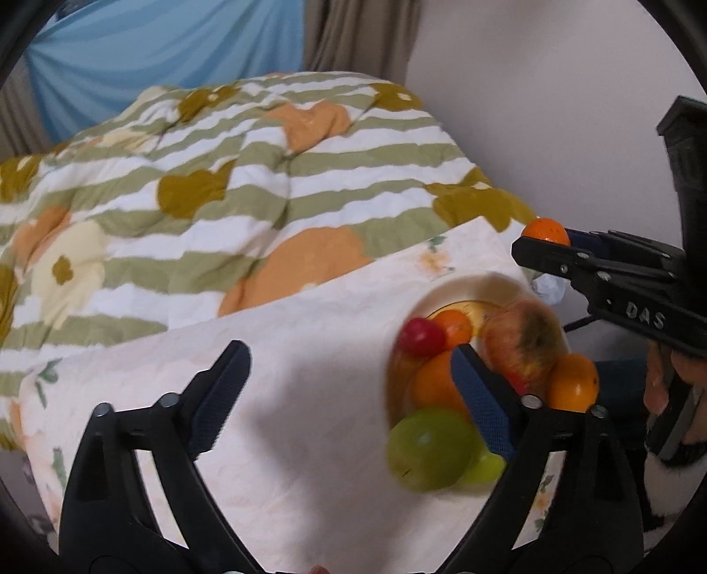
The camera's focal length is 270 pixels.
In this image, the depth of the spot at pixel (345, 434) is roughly 7.0 inches.
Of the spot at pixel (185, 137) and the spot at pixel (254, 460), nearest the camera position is the spot at pixel (254, 460).
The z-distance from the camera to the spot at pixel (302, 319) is 8.8 inches.
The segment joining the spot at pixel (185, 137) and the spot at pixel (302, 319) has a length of 28.0 inches.
